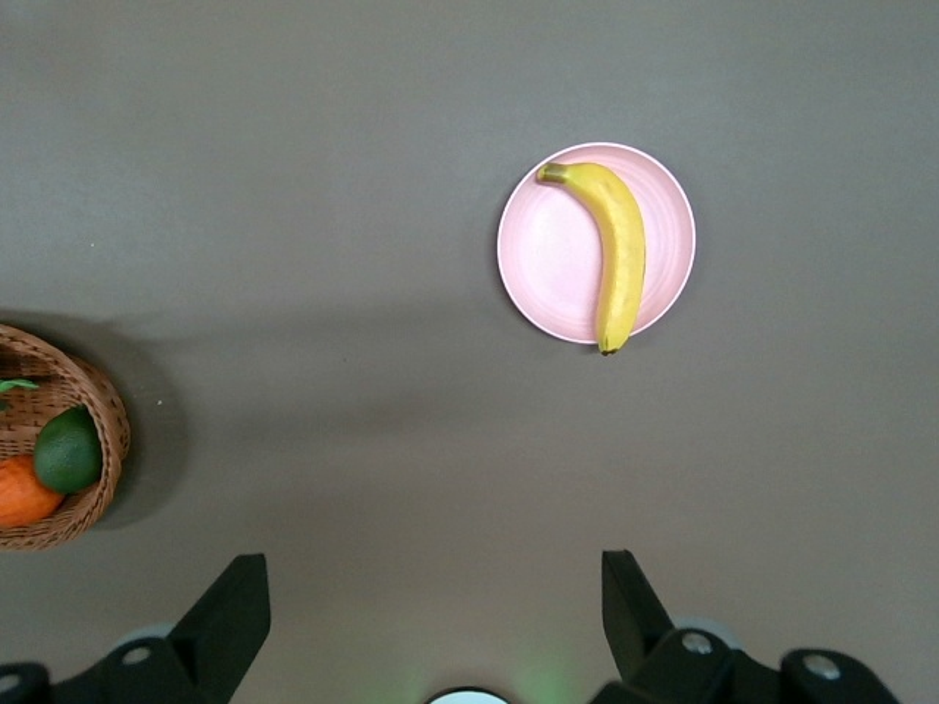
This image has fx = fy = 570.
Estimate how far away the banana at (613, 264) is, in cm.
55.0
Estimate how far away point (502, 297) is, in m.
0.599
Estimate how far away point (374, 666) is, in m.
0.704
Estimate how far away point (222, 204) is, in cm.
58.0
